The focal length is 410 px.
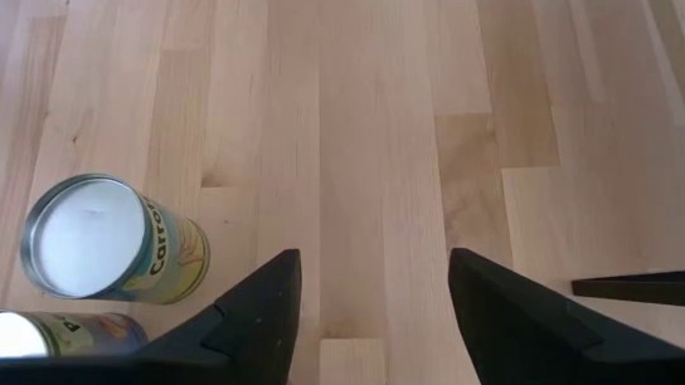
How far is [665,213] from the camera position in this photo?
0.984 feet

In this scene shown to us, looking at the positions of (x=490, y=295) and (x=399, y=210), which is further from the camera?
(x=399, y=210)

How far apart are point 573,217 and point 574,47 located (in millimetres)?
150

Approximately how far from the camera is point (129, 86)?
0.352 meters

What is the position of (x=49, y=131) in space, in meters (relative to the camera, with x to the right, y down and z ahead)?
(-0.248, -0.052, 0.343)

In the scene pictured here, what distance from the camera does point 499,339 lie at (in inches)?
3.16

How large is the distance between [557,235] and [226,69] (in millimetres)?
299

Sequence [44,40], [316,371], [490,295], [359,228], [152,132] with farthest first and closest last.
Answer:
[44,40] → [152,132] → [359,228] → [316,371] → [490,295]

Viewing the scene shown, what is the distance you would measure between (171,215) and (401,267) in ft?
0.529

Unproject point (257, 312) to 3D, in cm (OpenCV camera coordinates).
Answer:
(-1.4, 2.0, 6.8)

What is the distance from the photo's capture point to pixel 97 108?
34.7 cm

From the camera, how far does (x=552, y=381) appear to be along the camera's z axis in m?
0.064

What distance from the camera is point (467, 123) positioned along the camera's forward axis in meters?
0.328

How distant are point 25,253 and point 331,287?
7.23 inches

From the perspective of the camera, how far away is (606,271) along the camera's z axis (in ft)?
0.951

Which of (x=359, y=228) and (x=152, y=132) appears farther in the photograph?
(x=152, y=132)

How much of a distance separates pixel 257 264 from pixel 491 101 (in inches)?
8.96

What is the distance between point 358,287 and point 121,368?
0.268 m

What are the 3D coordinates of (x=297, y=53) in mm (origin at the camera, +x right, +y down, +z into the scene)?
(-39, -120, 354)

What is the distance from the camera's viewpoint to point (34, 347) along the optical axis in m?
0.197

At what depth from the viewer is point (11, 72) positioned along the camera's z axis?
36.2cm

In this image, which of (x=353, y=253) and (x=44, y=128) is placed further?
(x=44, y=128)

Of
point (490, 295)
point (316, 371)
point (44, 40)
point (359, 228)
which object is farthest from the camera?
point (44, 40)
